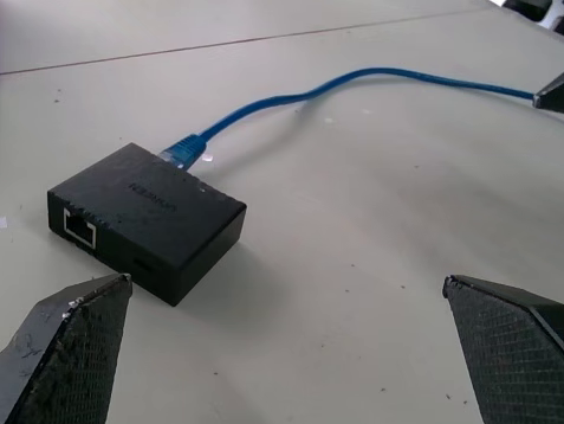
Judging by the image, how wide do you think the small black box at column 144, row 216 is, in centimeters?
5.8 centimeters
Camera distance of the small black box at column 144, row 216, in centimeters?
16.0 centimeters
